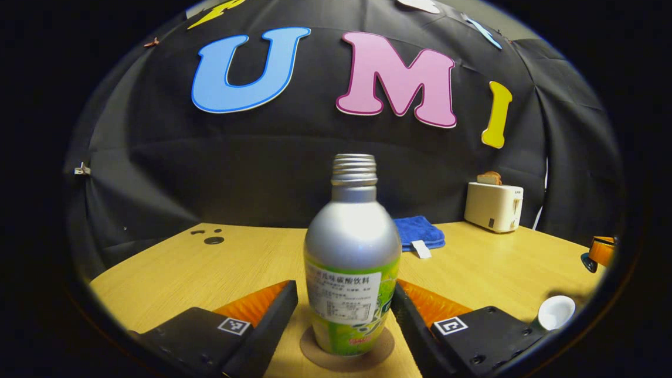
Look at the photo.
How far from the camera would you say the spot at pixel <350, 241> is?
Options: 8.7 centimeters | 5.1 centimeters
8.7 centimeters

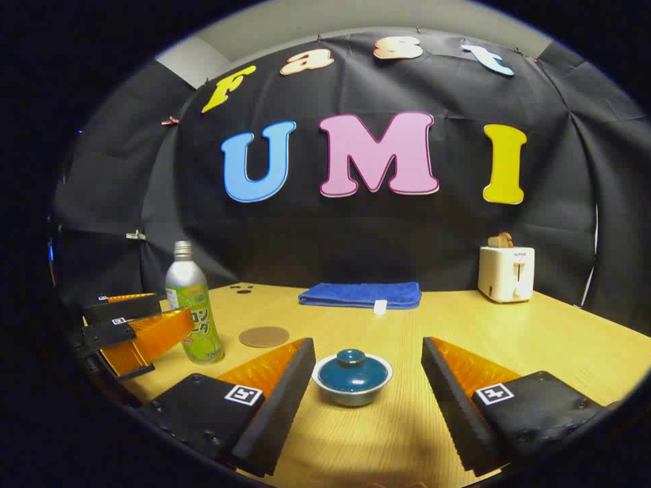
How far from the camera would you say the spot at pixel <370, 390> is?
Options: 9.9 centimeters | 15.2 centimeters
15.2 centimeters

